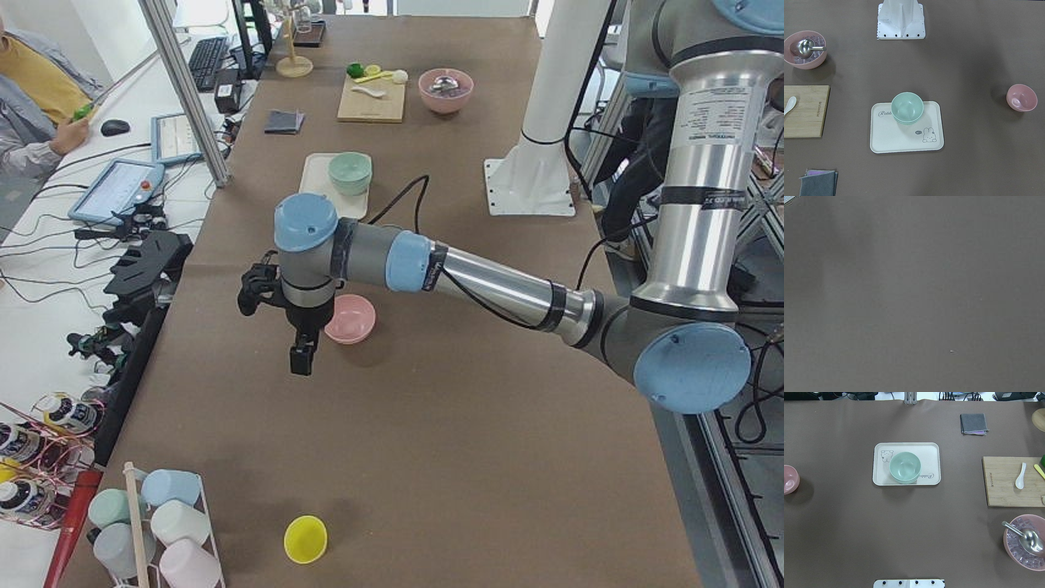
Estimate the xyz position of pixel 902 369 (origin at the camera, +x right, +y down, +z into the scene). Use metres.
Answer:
(-0.011, 0.073, 0.439)

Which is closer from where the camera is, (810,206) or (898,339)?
(898,339)

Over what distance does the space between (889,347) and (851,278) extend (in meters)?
0.08

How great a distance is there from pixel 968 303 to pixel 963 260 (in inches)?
1.70

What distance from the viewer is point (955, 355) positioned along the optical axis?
1.428ft

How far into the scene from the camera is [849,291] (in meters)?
0.46

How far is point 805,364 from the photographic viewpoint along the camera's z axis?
45.1 cm

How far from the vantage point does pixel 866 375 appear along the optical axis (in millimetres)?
442

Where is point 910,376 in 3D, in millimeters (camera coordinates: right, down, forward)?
(-4, 79, 437)

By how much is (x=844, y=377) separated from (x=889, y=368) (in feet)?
0.15

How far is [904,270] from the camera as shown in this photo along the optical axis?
0.45 meters

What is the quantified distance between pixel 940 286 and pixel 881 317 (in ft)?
0.21

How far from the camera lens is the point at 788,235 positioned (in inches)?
18.66

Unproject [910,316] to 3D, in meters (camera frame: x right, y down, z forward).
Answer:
(-0.004, 0.022, 0.446)

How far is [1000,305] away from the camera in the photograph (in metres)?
0.44

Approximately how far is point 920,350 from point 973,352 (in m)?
0.05

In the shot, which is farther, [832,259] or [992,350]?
[832,259]

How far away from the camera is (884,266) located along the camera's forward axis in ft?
1.50

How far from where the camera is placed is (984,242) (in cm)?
44.9

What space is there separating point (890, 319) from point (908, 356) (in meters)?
0.04
